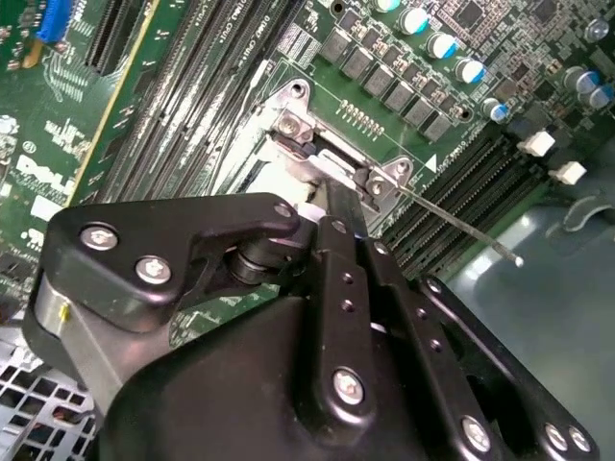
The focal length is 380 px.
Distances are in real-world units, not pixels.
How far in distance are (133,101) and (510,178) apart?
159 millimetres

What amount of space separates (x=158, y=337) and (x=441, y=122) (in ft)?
0.43

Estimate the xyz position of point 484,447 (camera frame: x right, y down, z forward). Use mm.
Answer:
(30, 37, 64)

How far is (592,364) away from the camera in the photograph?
12.6 cm

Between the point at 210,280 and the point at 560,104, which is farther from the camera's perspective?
the point at 560,104

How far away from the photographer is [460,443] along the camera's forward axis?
2.45 inches

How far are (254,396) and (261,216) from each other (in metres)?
0.05

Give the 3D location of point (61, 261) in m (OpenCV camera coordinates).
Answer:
(-0.044, 0.006, 0.067)

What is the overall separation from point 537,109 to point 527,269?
0.07 meters

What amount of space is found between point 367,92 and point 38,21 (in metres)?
0.12

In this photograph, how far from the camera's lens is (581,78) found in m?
0.14

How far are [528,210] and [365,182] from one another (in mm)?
81

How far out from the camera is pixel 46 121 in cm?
16.0

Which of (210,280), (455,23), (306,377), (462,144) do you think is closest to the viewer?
(306,377)

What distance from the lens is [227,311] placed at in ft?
0.70

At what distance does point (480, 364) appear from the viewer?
104 mm

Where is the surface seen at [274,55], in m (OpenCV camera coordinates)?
(-0.012, -0.066, 0.145)

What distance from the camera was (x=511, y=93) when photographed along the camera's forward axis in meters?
0.15

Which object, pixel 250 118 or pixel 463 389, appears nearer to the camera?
pixel 463 389

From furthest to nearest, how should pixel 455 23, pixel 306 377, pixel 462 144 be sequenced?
1. pixel 462 144
2. pixel 455 23
3. pixel 306 377

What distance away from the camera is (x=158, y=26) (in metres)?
0.12

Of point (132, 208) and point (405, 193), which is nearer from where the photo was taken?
point (132, 208)

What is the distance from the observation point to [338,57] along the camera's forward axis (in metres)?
0.14
